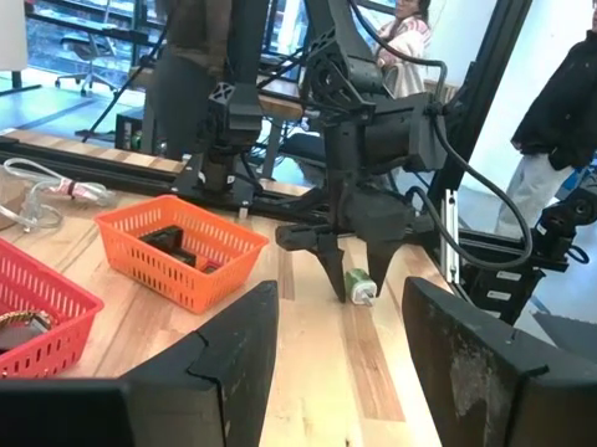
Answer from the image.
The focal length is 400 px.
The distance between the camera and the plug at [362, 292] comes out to 46.6 cm.
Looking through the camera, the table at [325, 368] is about 37.4 cm away.
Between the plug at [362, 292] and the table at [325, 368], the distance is 11.9 cm.
